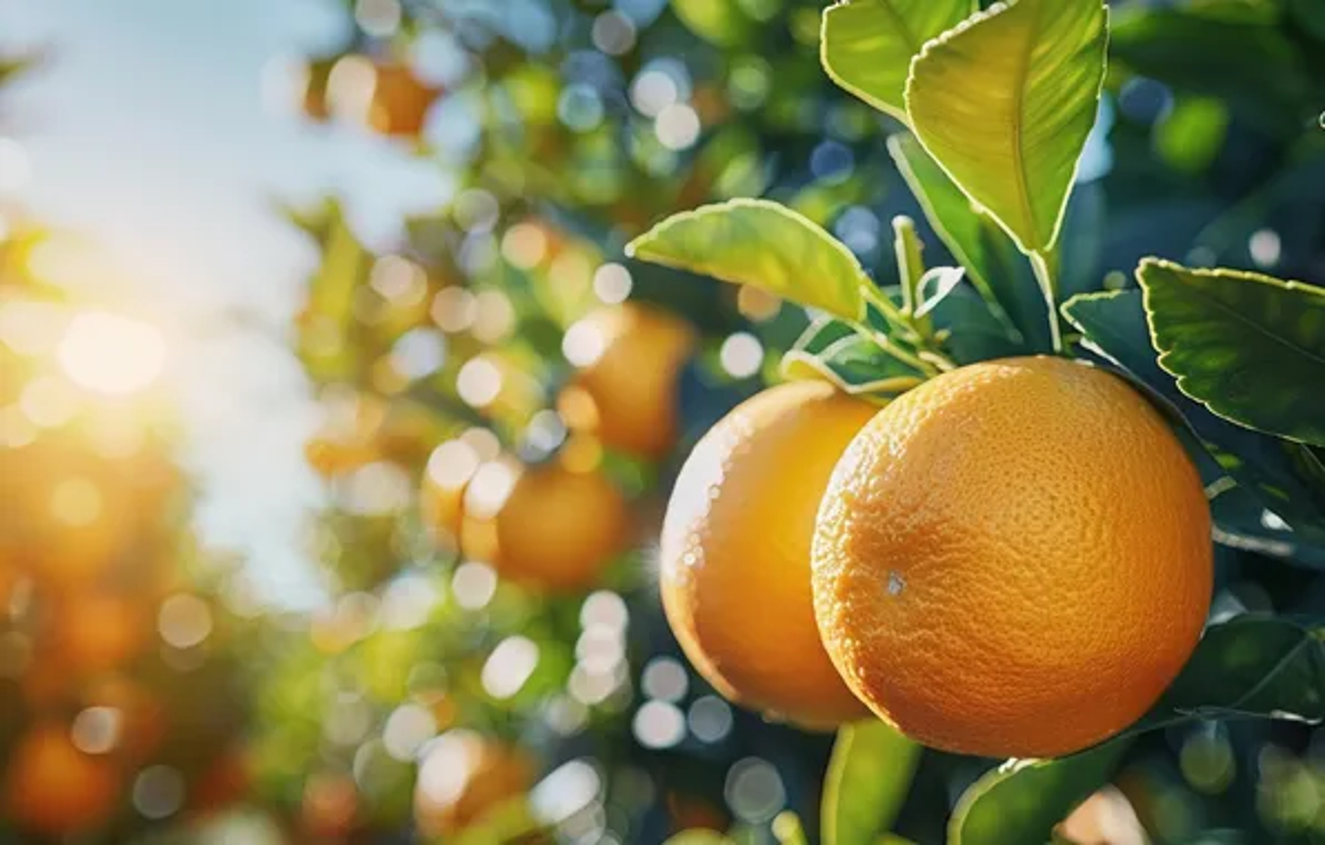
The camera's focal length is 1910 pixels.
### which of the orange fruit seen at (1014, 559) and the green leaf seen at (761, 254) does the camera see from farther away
Of the pair the orange fruit seen at (1014, 559) and the green leaf seen at (761, 254), the one farther out is the green leaf.

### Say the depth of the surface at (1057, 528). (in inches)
The distance from the camera to the surface at (1057, 528) is 13.2 inches.

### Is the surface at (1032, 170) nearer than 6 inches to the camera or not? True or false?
False.

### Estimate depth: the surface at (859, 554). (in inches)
In this image, the depth of the surface at (859, 554) is roughly 13.5 inches.

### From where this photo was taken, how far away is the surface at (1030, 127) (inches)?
The distance between the lens and the surface at (1030, 127) is 13.5 inches.

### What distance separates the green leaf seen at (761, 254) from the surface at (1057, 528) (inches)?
A string stretched from the green leaf seen at (761, 254) to the surface at (1057, 528) would measure 3.7 inches.

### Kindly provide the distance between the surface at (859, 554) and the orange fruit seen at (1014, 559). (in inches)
Straight-line distance, the surface at (859, 554) to the orange fruit seen at (1014, 559): 1.1 inches.

